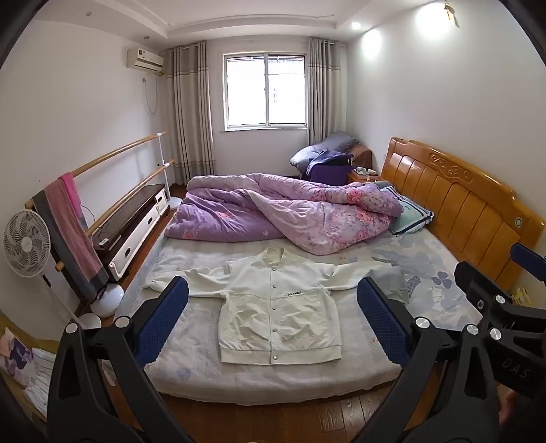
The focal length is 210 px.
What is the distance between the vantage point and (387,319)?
8.3cm

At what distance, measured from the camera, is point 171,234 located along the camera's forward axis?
1.301 m

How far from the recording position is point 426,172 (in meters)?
1.375

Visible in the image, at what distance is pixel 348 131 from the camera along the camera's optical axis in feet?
10.601

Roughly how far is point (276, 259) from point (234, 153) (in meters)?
2.712

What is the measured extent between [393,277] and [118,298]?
6.602 feet

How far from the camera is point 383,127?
2.154 meters

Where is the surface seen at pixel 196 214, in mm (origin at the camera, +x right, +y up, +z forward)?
(-527, 36, 1405)

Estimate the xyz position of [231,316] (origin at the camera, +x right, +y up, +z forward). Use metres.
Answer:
(-0.174, -0.411, 0.816)

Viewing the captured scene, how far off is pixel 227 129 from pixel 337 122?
1.910 m

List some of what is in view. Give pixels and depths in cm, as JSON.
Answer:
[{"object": "bed", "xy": [273, 378], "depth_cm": 58.3}, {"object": "white jacket", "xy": [278, 307], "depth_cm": 87.7}]

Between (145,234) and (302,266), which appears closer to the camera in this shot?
(302,266)

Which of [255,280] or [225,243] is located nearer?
[255,280]

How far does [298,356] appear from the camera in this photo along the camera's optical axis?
2.152 ft

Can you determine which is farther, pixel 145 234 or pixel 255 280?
pixel 145 234

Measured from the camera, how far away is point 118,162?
1.903m

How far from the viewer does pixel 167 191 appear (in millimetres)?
2766

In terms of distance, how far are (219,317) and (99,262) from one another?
47.94 inches
